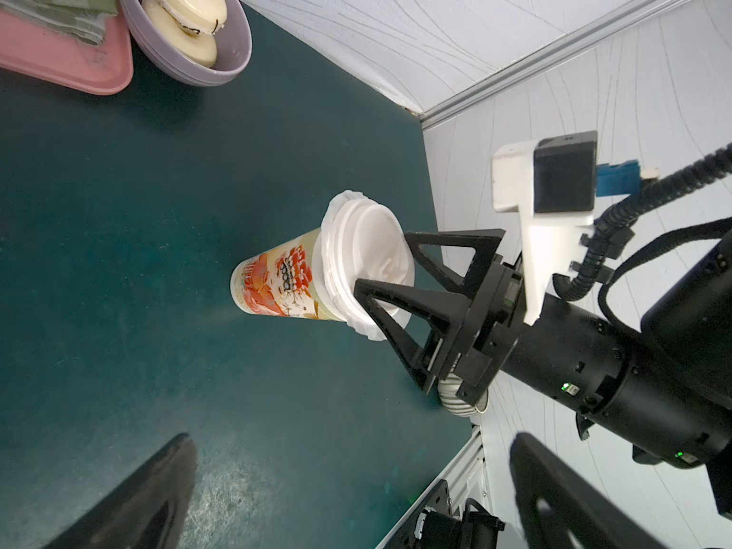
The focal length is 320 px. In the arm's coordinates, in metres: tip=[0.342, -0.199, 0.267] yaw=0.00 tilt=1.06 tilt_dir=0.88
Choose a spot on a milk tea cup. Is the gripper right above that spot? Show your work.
Milk tea cup: pixel (282, 281)
Where the gripper would land: (117, 403)
Offset right in the picture: about 0.079 m
Offset up in the picture: about 0.093 m
Picture right, in the arm's axes = (cos(yaw), sin(yaw)) = (cos(0.00), sin(0.00)) = (1.000, 0.000)
Picture up, in the arm's axes = (-sin(yaw), cos(yaw)) = (0.000, 1.000)
Move = offset right * picture right + offset up * picture up = 0.079 * (1.000, 0.000) + 0.093 * (0.000, 1.000) = (0.079, 0.093) m
Goal = tip + move = (0.342, -0.199) + (0.079, 0.093) = (0.421, -0.106) m
Length of the move = sqrt(0.079^2 + 0.093^2) = 0.122 m
Lined up (within 0.02 m)? 0.122 >= 0.02, so no
